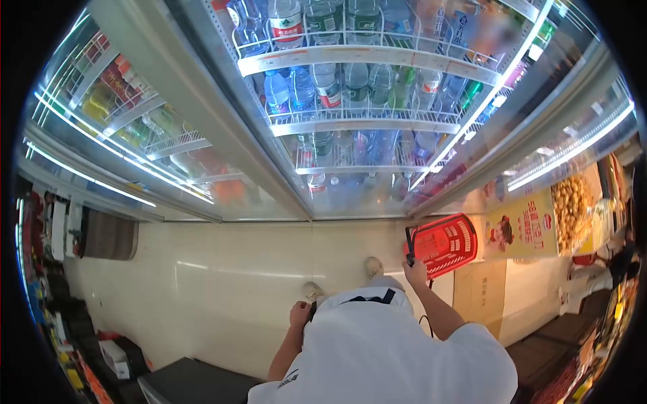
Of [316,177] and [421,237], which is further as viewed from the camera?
[421,237]

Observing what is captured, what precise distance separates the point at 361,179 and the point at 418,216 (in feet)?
1.47

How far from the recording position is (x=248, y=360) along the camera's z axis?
126.9cm

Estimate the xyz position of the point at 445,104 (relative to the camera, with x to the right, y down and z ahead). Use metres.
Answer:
(0.372, -0.328, 0.539)

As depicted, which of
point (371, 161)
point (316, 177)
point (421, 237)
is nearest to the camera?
point (371, 161)

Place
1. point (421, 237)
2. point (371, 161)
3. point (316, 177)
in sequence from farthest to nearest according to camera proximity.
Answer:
point (421, 237) > point (316, 177) > point (371, 161)

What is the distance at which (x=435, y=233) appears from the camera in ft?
4.53

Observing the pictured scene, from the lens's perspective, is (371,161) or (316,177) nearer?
(371,161)

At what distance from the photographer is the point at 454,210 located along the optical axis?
1.59 m

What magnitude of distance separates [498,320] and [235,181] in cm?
251.4

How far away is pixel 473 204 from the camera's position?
147.6cm

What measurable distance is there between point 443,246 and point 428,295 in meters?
0.97

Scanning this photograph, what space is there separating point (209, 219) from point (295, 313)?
1.15 m

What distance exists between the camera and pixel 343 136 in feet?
2.89

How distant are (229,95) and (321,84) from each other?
0.984 feet

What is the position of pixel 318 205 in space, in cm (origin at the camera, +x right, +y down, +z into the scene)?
(-7.7, -0.1, 125.8)

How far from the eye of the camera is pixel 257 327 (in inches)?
61.01

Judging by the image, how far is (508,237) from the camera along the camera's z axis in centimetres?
105.3

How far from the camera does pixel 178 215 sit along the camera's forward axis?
54.63 inches

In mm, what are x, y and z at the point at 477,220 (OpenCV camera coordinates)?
(1237, 122, 1439)

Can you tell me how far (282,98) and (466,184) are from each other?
28.35 inches

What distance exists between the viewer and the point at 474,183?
64.3 cm
